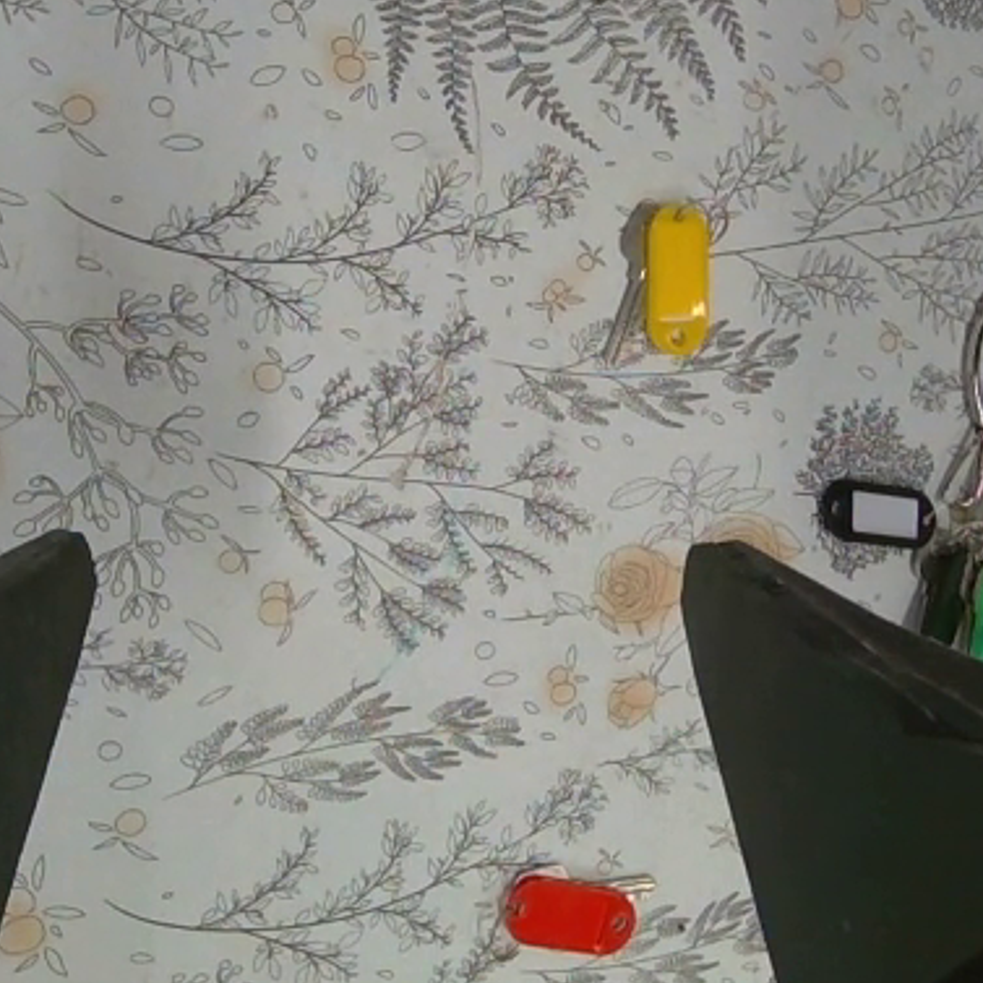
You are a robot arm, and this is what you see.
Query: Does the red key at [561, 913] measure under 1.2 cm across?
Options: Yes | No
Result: No
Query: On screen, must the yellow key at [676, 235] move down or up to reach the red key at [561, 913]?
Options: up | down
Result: down
